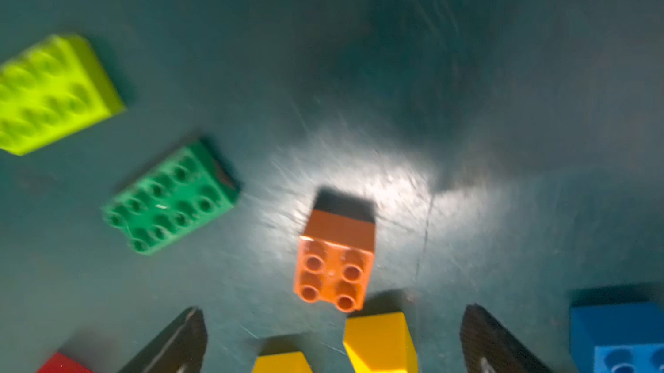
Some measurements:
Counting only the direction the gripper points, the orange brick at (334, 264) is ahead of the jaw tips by 1.4 in.
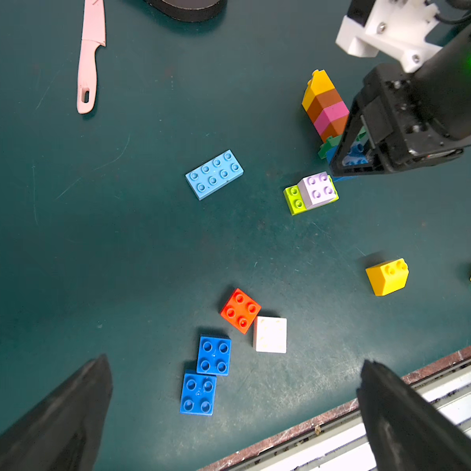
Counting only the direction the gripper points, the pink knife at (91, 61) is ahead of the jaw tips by 12.7 in.
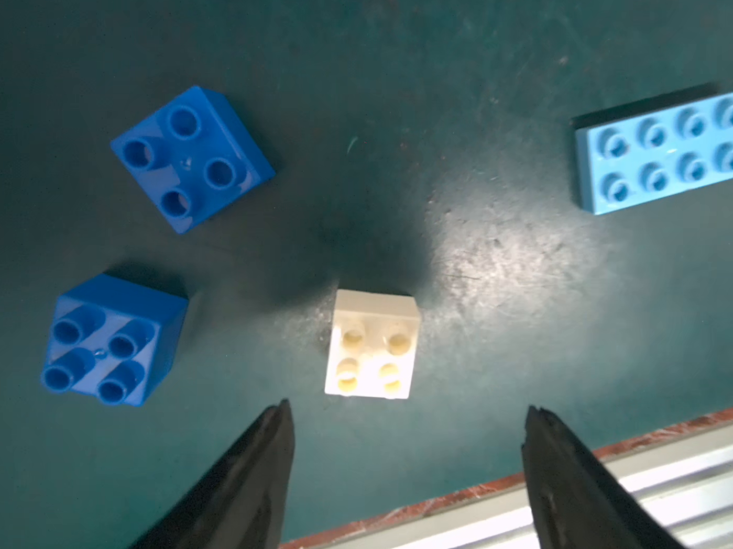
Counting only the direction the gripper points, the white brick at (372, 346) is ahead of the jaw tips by 1.3 in.
